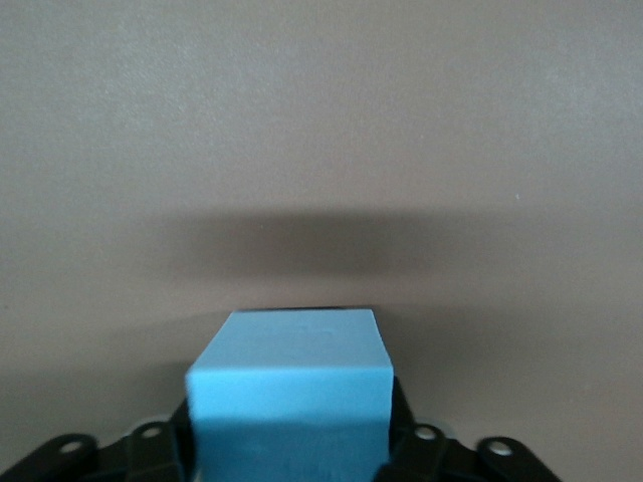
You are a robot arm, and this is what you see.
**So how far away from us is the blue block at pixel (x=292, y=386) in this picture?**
Roughly 11.7 centimeters from the viewpoint.

